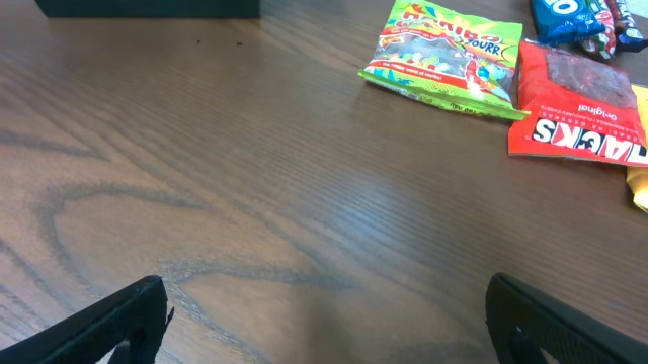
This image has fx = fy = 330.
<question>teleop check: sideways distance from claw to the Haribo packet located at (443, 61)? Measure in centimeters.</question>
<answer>Right 10.8 centimeters.</answer>
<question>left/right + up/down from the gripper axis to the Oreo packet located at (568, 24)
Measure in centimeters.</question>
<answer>Right 26.2 centimeters, up 7.9 centimeters.</answer>
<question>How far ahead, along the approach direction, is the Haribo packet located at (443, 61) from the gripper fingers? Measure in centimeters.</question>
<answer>23.9 centimeters.</answer>
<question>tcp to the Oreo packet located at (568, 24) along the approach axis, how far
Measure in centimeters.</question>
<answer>31.6 centimeters.</answer>
